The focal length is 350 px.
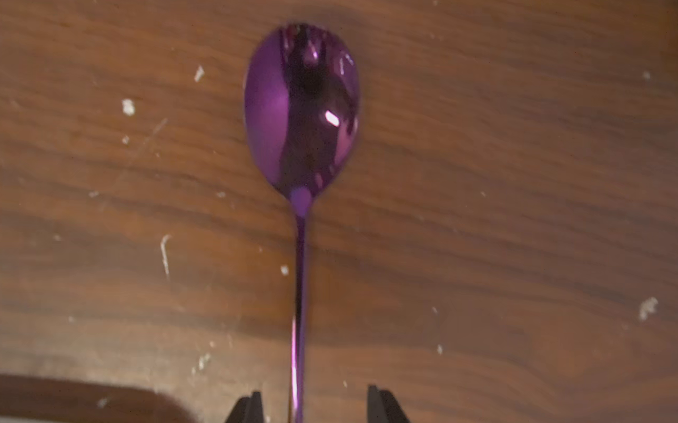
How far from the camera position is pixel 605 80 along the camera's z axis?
152 mm

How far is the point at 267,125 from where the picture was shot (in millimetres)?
115

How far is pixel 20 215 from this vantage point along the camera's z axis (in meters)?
0.116

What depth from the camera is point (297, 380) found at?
138mm

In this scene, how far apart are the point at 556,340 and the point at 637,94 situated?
9.8cm

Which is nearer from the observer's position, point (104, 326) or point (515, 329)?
point (104, 326)

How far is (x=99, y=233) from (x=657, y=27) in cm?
22.8

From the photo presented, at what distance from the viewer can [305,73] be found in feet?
0.369

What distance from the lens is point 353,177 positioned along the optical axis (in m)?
0.137

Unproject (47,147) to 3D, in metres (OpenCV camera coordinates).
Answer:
(-0.105, -0.021, 0.117)

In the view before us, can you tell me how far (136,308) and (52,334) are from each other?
0.106ft

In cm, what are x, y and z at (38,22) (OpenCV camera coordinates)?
(-10.6, -6.2, 11.3)

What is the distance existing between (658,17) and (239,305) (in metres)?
0.195

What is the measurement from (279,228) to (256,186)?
1.7cm

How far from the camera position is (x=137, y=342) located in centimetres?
12.7

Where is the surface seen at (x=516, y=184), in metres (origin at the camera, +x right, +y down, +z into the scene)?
(0.069, -0.010, 0.149)

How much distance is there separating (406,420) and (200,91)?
0.116 metres

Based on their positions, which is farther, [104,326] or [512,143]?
[512,143]

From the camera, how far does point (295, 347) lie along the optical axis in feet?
0.449

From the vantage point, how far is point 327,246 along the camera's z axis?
137 millimetres
